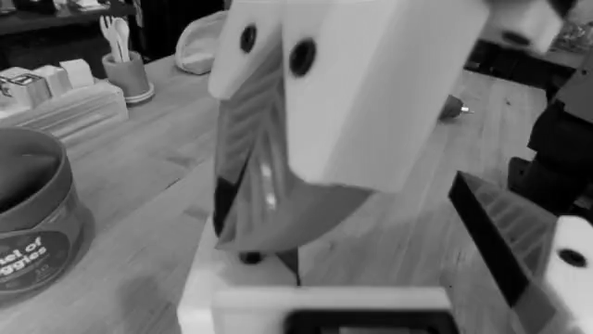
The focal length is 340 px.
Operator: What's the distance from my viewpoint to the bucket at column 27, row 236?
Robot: approx. 25.3 centimeters
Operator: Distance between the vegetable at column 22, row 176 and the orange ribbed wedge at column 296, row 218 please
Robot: approx. 28.2 centimeters
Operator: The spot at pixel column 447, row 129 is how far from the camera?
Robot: approx. 59.9 centimeters
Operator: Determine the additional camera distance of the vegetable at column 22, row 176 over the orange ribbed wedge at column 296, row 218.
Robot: approx. 16.8 centimeters
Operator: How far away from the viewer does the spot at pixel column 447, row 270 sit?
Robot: approx. 35.3 centimeters
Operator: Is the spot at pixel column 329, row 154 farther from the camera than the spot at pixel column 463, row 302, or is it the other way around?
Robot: the spot at pixel column 463, row 302
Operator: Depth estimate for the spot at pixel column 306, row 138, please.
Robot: approx. 9.7 centimeters
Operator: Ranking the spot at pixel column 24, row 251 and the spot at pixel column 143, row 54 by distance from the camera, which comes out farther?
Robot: the spot at pixel column 143, row 54
